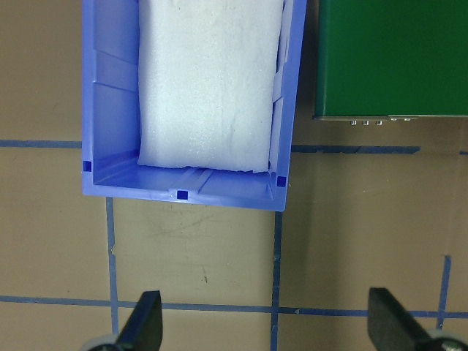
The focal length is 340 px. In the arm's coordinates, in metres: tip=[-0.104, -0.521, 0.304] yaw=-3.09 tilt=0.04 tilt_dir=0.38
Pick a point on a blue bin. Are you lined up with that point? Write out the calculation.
Blue bin: pixel (112, 173)
Spot straight below the gripper: (254, 189)
Offset right in the image ≈ -0.154 m
Offset up in the image ≈ 0.038 m
Image right, in the arm's axes = (cos(yaw), sin(yaw)) = (cos(-3.09), sin(-3.09)) = (-0.999, -0.052)
Image up, in the arm's axes = (-sin(yaw), cos(yaw)) = (0.052, -0.999)
Move = offset right × image right + offset up × image up = -0.154 × (-0.999, -0.052) + 0.038 × (0.052, -0.999) = (0.156, -0.030) m
Target = tip + move = (-0.104, -0.521) + (0.156, -0.030) = (0.052, -0.551) m
Length of the move = √(0.156² + (-0.030)²) = 0.159 m
Lined up (within 0.02 m)? 0.159 ≥ 0.02, so no
